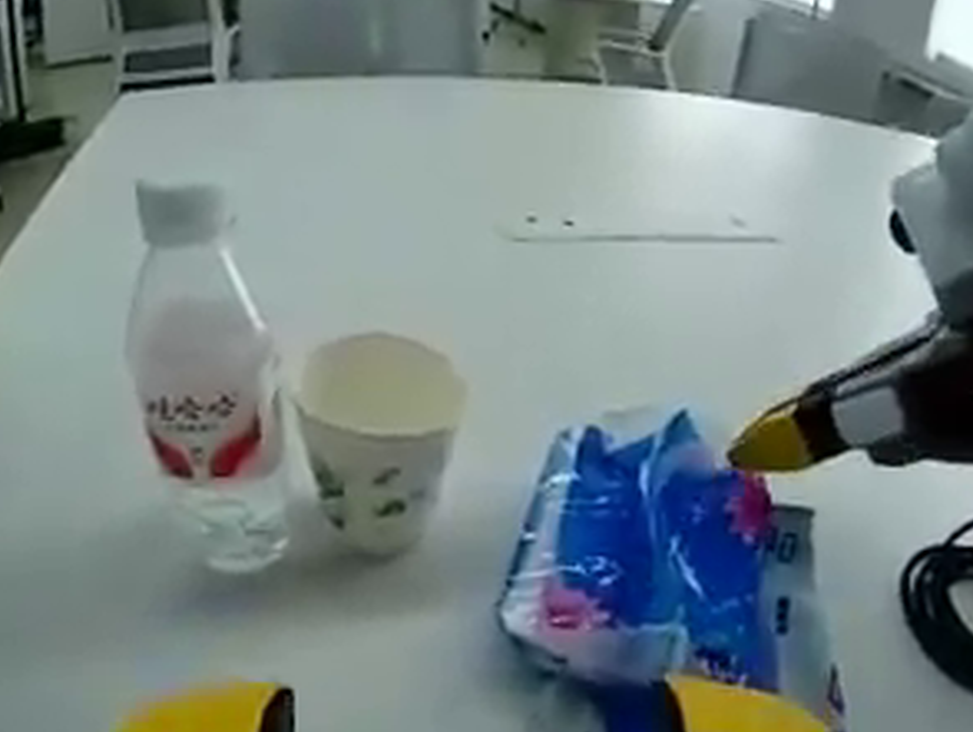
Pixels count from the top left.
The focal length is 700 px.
Work out how long the paper cup is. Report lengths in centimeters. Just the number.
9.1
The paper cup width? Report lengths in centimeters. Just the number.
6.0
